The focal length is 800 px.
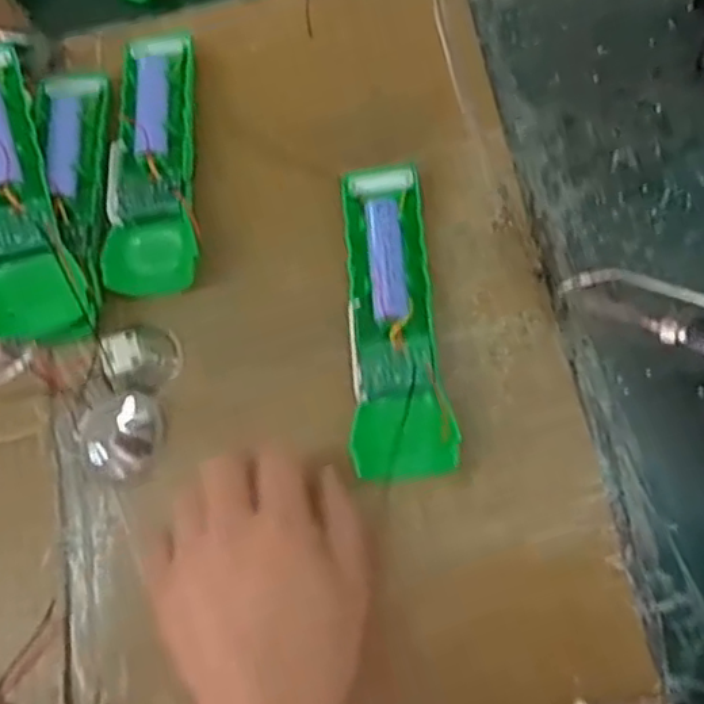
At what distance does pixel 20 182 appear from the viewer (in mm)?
410

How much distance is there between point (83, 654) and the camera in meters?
0.40

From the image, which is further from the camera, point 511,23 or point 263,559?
point 511,23

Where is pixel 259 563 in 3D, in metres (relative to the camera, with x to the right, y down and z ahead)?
(-0.036, 0.080, 0.342)

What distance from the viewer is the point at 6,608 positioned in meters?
0.41

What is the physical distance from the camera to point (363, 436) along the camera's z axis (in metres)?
0.39

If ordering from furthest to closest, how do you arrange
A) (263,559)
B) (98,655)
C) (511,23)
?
1. (511,23)
2. (98,655)
3. (263,559)

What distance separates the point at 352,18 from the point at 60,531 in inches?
12.65

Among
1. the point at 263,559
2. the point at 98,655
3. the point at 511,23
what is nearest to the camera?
the point at 263,559

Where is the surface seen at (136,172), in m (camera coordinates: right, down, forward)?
(-0.118, -0.104, 0.436)

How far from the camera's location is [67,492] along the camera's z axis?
0.42 m

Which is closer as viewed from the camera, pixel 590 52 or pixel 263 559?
pixel 263 559

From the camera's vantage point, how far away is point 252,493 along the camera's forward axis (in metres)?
0.37

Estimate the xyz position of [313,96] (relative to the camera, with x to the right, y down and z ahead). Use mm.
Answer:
(-21, -153, 447)

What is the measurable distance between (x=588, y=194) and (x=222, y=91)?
0.715ft

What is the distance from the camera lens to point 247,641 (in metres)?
0.33

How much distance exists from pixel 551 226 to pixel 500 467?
13.2cm

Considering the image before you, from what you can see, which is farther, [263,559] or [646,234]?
[646,234]

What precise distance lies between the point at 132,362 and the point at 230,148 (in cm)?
12.9

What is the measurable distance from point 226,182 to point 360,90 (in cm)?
9.5

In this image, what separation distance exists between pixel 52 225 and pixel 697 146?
0.35 metres

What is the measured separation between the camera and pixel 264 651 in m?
0.33

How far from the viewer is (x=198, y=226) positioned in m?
0.44
